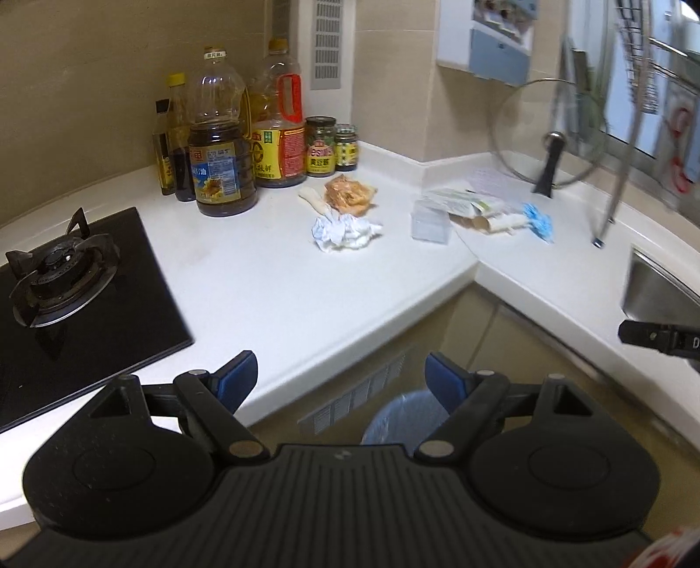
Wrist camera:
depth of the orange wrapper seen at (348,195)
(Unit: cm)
~51.5 cm
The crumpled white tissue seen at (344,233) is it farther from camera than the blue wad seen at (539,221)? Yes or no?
no
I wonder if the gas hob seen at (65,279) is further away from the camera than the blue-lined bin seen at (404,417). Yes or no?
no
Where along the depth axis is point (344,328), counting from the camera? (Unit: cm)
~33.1 cm
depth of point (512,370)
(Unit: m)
~0.474 m
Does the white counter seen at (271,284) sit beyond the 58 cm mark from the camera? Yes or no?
no
